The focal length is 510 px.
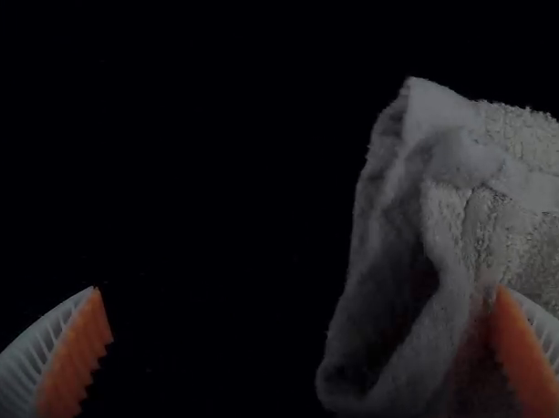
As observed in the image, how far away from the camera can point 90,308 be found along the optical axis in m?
0.116

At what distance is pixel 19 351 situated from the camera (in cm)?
10.3

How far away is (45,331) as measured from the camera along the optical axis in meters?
0.113

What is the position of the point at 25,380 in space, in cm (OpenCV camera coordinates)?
(-6.1, 4.0, 9.7)

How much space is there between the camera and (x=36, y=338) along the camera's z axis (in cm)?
10.9

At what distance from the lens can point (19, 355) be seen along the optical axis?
0.102 m

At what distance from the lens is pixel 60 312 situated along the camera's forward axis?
119 mm

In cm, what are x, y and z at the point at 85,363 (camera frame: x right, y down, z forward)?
(-5.0, 3.9, 11.3)

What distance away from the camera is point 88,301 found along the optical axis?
0.381ft

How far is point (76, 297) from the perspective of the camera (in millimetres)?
116

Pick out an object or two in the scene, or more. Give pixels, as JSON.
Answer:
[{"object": "towel", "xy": [526, 175]}]
